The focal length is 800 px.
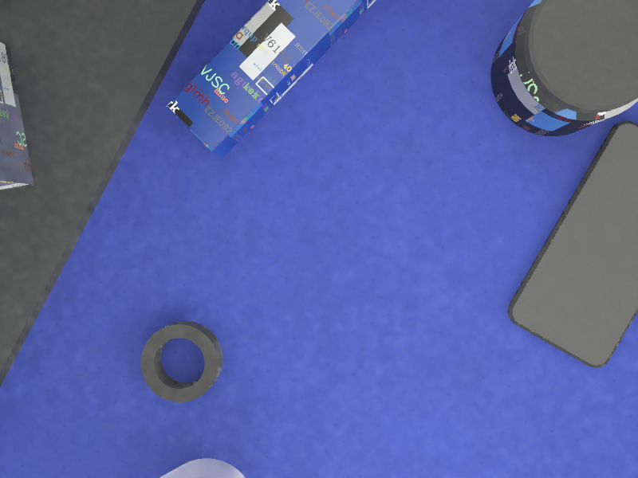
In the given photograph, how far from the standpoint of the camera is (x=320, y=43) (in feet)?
1.562

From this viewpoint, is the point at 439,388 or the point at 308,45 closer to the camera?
the point at 308,45

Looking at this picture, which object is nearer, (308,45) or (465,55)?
(308,45)

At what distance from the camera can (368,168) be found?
512mm

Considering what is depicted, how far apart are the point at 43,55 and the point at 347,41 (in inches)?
7.57

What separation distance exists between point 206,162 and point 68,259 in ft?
0.362

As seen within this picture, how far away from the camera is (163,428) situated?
51.9cm

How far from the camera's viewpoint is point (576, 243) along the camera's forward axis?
49.9 cm

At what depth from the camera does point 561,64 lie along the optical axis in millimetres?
407

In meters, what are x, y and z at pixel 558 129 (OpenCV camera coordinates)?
(0.140, -0.064, 0.467)

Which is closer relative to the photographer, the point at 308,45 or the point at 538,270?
the point at 308,45

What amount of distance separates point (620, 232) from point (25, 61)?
38.8cm

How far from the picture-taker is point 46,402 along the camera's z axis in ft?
1.713

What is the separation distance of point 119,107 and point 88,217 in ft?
0.244

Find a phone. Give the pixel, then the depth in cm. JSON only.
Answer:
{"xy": [588, 260], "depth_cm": 49.9}

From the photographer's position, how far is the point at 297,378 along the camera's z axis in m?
0.515

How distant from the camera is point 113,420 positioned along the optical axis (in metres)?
0.520

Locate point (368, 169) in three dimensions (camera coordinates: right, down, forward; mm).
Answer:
(31, -45, 512)
